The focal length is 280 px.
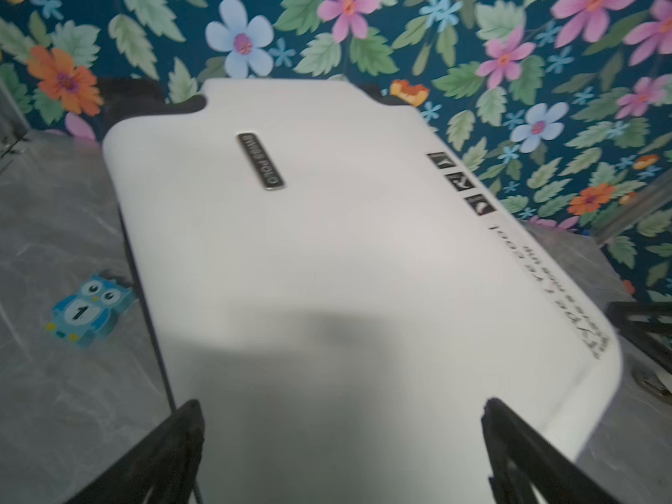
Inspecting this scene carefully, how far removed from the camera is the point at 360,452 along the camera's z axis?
0.129 m

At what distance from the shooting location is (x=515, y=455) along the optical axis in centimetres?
6.9

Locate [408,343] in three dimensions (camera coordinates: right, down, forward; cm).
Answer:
(4.1, 4.9, 15.7)

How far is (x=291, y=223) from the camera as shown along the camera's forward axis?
0.188 meters

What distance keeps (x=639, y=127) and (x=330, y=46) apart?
556 millimetres

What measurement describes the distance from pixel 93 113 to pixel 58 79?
0.164 feet

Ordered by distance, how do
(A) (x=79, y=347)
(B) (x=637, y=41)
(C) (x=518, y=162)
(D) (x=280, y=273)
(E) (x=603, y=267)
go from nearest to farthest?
(D) (x=280, y=273) → (A) (x=79, y=347) → (B) (x=637, y=41) → (C) (x=518, y=162) → (E) (x=603, y=267)

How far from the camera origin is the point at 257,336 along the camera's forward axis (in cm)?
14.3

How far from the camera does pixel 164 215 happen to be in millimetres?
173

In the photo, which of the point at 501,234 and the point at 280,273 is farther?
the point at 501,234

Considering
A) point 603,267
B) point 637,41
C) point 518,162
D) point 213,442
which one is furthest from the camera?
point 603,267

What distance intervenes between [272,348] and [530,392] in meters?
0.148

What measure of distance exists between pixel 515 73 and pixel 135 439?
0.648 metres

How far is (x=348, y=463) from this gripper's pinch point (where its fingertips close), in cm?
5.1

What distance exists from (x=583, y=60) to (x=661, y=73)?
13.5 cm

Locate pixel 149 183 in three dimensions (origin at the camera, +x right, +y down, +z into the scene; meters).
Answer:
(-0.118, -0.040, 0.186)

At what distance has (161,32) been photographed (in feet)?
1.293

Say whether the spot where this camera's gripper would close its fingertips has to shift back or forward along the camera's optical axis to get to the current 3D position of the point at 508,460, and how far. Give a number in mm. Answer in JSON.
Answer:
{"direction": "back", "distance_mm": 21}

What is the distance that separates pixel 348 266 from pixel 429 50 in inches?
15.04

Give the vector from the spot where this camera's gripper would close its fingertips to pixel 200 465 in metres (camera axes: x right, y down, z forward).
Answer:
(-0.059, 0.030, 0.023)

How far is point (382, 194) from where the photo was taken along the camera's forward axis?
22.4 centimetres

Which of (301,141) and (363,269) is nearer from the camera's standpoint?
(363,269)

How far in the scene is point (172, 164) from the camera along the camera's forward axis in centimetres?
19.8

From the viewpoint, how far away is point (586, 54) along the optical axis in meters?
0.403

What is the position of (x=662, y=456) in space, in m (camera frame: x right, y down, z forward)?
(0.483, 0.281, 0.387)

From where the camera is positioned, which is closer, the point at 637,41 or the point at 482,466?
the point at 482,466

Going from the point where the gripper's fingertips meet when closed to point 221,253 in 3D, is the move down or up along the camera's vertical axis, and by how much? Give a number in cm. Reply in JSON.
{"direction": "up", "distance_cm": 5.1}
